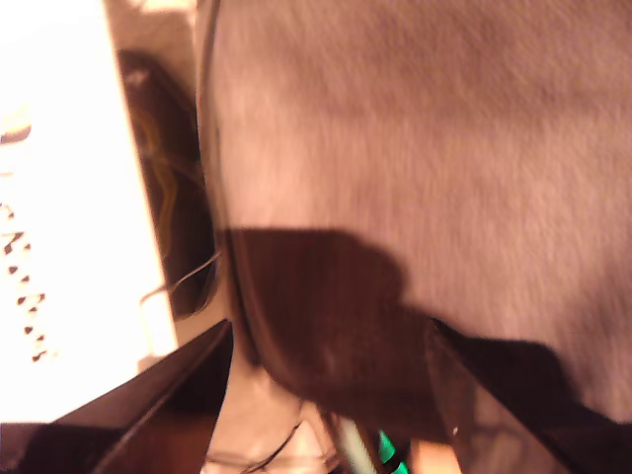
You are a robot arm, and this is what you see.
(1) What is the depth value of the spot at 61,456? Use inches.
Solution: 2.3 inches
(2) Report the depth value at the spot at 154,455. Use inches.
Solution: 3.3 inches
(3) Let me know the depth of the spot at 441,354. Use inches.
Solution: 4.6 inches
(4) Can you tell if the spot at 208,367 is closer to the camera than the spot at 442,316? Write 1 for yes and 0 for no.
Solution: 1
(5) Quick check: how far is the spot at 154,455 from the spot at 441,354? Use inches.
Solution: 2.8 inches
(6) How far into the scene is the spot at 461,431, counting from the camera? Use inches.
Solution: 4.2 inches
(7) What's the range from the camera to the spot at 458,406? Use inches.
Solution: 4.3 inches
